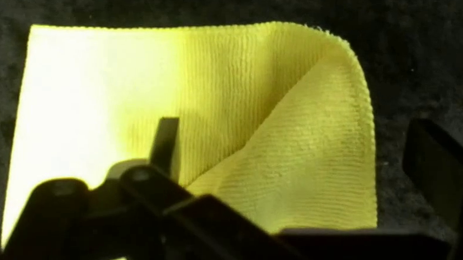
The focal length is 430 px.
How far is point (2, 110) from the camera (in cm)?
19.3
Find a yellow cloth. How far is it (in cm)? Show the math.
Position in the image: (259, 84)
Edge pixels: (14, 135), (372, 125)
Apparent size = sqrt((372 - 14)^2 + (135 - 125)^2) = 358 px
Physical size ≈ 14.0 cm
Distance from the camera = focal length * physical size / apparent size = 430 * 14.0 / 358 = 16.8 cm
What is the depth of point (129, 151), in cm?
17.9
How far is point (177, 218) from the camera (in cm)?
9.0
